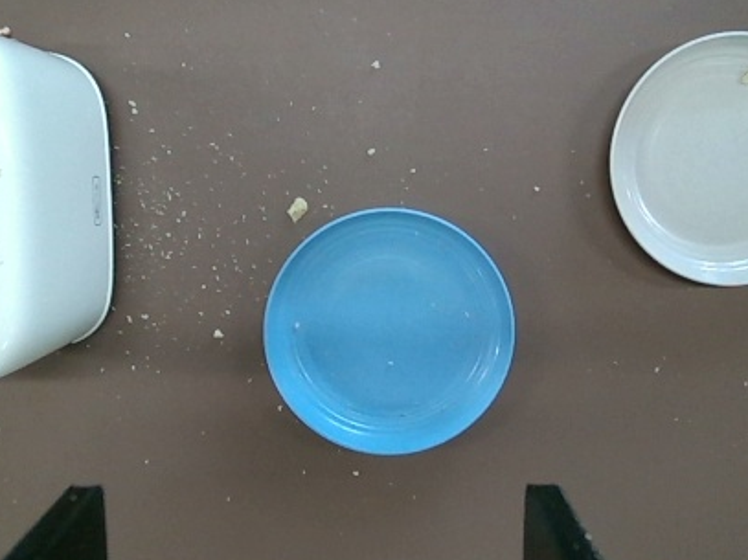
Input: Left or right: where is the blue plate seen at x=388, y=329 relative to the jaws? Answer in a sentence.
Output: Measured against the claw, the blue plate lies right.
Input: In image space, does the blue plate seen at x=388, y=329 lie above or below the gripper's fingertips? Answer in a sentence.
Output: The blue plate seen at x=388, y=329 appears above the gripper's fingertips in the picture.
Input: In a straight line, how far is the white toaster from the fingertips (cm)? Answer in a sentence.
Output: The white toaster is located 35.1 cm from the end effector's fingertips.
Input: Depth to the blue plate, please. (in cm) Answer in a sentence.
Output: The blue plate lies at roughly 58.2 cm from the camera.
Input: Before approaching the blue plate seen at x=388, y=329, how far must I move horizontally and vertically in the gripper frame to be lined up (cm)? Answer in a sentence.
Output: The in-plane displacement from the gripper axis to the blue plate seen at x=388, y=329 amounts to 3.1 cm right and 5.4 cm down.
